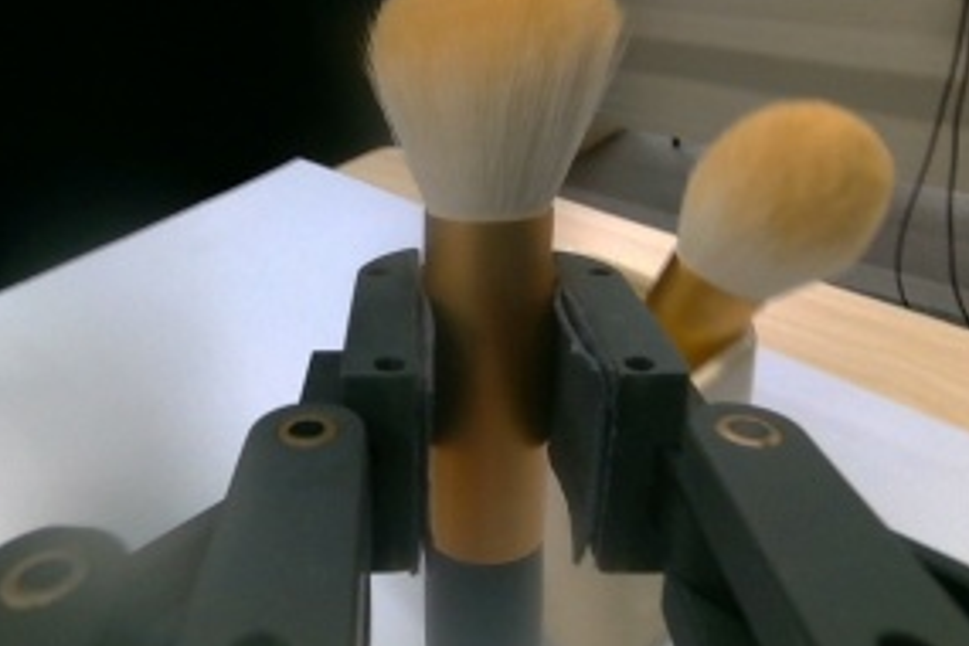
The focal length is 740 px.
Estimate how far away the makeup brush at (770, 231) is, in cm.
19.2
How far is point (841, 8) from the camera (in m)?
1.254
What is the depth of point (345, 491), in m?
0.063
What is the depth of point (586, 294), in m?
0.094
